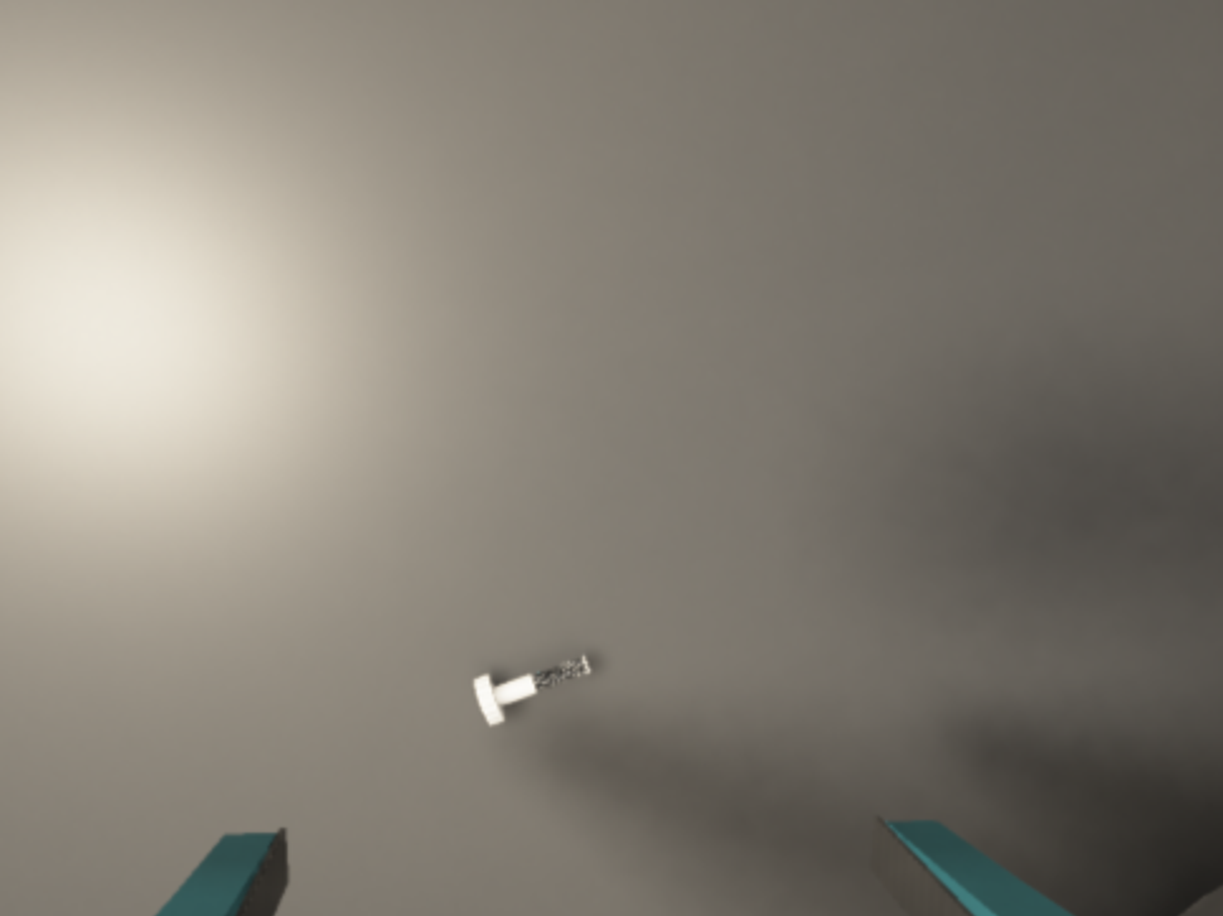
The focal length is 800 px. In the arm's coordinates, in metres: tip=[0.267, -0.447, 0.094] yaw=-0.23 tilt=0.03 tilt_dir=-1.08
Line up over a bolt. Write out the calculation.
Bolt: pixel (523, 687)
Going straight down, the gripper lands at: (537, 663)
Offset right in the image ≈ -0.004 m
Offset up in the image ≈ -0.002 m
Image right, in the arm's axes = (cos(yaw), sin(yaw)) = (cos(-0.23), sin(-0.23)) = (0.974, -0.228)
Image up, in the arm's axes = (-sin(yaw), cos(yaw)) = (0.228, 0.974)
Move = offset right × image right + offset up × image up = -0.004 × (0.974, -0.228) + (-0.002) × (0.228, 0.974) = (-0.004, -0.001) m
Goal = tip + move = (0.267, -0.447) + (-0.004, -0.001) = (0.263, -0.448) m
Length of the move = √((-0.004)² + (-0.001)²) = 0.004 m
Lined up to begin with (within 0.02 m)? 0.004 < 0.02, so yes
